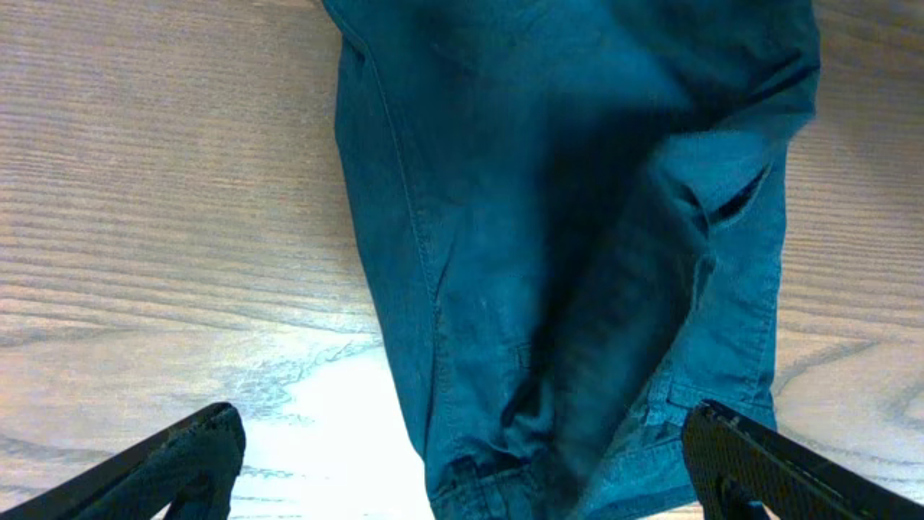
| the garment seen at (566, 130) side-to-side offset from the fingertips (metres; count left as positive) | -0.06 |
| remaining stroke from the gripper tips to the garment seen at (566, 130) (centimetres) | 22 |
